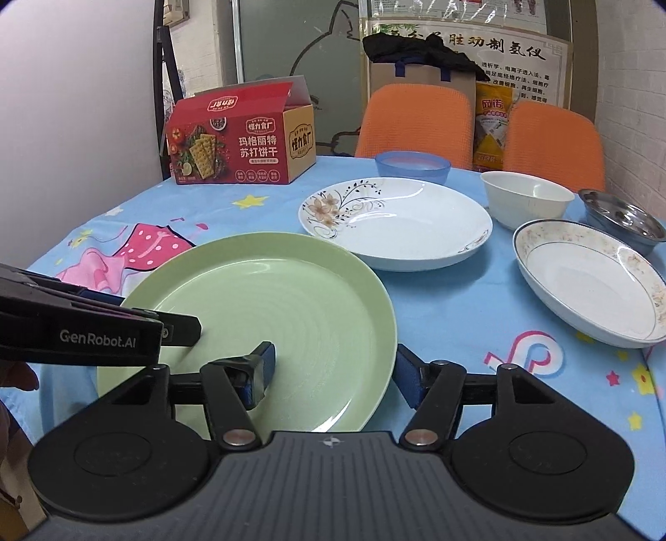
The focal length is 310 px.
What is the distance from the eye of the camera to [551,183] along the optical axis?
0.303 m

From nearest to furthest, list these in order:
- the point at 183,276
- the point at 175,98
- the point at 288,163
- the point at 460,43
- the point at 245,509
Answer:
the point at 245,509 → the point at 183,276 → the point at 288,163 → the point at 175,98 → the point at 460,43

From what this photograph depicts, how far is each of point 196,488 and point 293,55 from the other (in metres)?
1.724

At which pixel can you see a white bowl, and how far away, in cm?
[527, 200], 25.3 cm

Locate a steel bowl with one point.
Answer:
(624, 221)

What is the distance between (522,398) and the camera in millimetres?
73

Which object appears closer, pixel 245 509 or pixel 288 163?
pixel 245 509

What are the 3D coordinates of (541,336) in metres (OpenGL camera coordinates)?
(0.144, -0.044, -0.176)

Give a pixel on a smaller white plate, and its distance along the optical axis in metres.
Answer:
(591, 279), 0.217 metres

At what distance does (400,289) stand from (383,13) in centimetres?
141.8

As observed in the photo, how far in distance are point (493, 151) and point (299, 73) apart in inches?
40.17

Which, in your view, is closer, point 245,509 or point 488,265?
point 245,509

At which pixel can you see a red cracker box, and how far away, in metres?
(242, 142), 0.419 metres

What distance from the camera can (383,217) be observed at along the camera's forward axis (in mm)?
329

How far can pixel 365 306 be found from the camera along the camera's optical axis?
16.5cm

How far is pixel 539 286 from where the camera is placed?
180 millimetres

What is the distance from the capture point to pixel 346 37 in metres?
1.172

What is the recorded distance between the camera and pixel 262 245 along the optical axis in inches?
8.08

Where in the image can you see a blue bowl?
(412, 165)

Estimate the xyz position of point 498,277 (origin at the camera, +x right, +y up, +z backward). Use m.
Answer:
(0.138, -0.005, -0.235)

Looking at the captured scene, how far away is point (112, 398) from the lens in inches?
2.40

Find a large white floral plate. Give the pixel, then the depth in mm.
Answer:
(400, 221), 321 mm

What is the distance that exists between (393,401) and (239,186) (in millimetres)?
402
